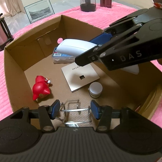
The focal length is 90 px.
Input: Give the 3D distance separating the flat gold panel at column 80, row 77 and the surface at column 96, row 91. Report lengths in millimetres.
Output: 70
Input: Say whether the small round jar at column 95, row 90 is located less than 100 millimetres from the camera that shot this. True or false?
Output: False.
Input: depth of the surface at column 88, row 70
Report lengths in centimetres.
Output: 26.6
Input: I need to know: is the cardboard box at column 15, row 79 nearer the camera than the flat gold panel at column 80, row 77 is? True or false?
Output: True.
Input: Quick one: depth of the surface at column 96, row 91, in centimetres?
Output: 20.7
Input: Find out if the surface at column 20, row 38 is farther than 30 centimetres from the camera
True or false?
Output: False.
